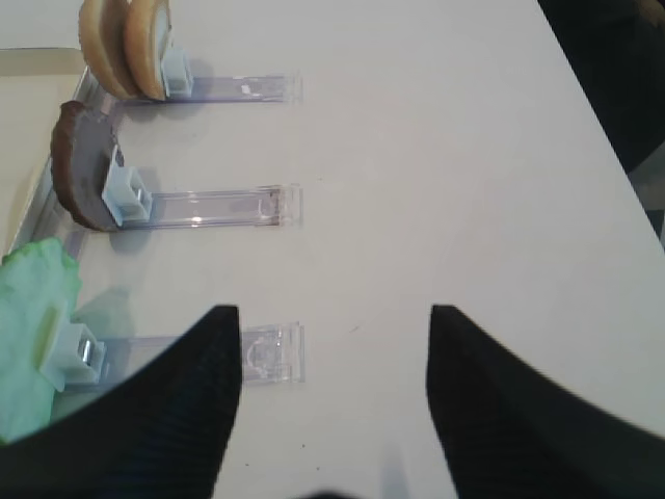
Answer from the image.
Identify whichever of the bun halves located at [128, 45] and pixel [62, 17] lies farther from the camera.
pixel [62, 17]
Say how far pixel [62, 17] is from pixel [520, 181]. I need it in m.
0.534
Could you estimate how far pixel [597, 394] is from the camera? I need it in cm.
31.9
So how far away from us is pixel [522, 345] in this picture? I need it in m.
0.338
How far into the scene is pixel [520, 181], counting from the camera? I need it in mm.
424
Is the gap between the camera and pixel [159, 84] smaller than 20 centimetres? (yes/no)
no
